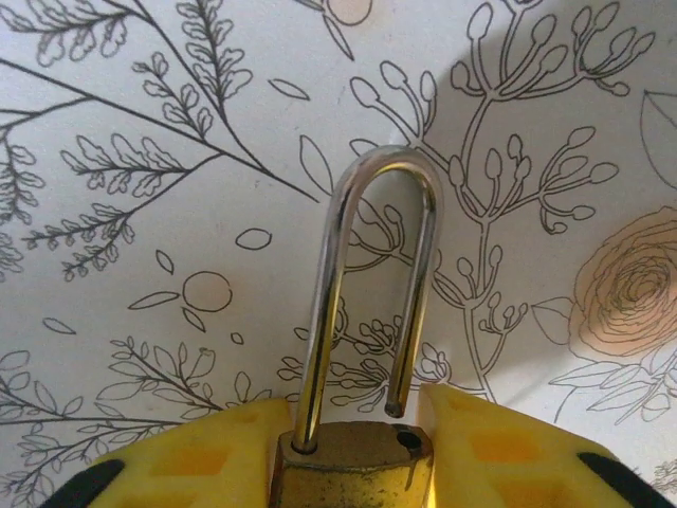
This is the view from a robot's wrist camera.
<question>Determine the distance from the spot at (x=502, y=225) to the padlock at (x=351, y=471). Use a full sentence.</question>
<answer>A straight line from the spot at (x=502, y=225) to the padlock at (x=351, y=471) would be 5.4 cm long.</answer>
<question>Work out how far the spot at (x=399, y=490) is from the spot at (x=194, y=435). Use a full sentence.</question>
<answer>The actual distance between the spot at (x=399, y=490) and the spot at (x=194, y=435) is close to 3.9 cm.</answer>
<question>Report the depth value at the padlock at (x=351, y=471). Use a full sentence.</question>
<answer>As far as I can tell, the padlock at (x=351, y=471) is 7.3 cm from the camera.</answer>
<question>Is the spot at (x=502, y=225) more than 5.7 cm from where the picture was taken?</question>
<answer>yes</answer>
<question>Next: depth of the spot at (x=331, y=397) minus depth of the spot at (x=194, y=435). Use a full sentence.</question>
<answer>Relative to the spot at (x=194, y=435), the spot at (x=331, y=397) is further back by 2.2 cm.</answer>
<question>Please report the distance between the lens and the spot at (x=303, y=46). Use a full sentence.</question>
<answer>The depth at the spot at (x=303, y=46) is 6.3 cm.</answer>
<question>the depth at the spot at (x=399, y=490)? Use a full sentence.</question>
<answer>In this image, the depth of the spot at (x=399, y=490) is roughly 7.6 cm.</answer>
